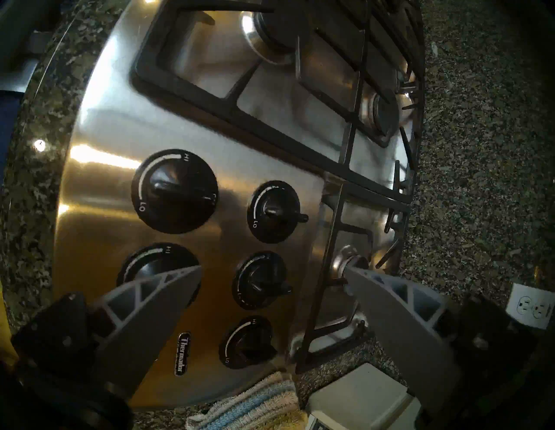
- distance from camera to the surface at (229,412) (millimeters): 208
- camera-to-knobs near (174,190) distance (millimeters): 143
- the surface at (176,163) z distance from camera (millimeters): 159
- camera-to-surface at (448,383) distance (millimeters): 41
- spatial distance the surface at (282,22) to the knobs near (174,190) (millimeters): 206
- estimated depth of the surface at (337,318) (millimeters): 317
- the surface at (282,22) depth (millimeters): 193
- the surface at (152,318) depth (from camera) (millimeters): 73
